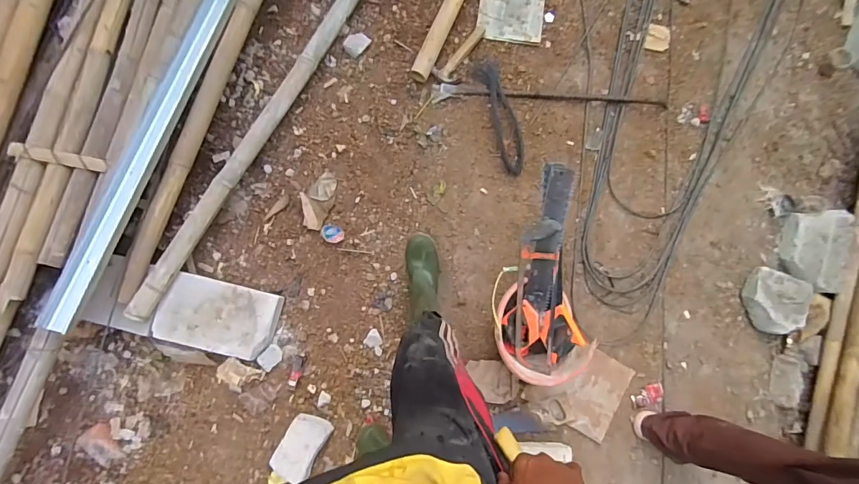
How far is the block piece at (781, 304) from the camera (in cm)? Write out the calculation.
Edge pixels: (740, 291), (808, 314)
True span: about 24.0 cm
Span in the image = sqrt((808 - 740)^2 + (314 - 291)^2) = 72 px
Focal length: about 430 px
Depth = focal length * true span / span in the image = 430 * 24.0 / 72 = 143.3 cm
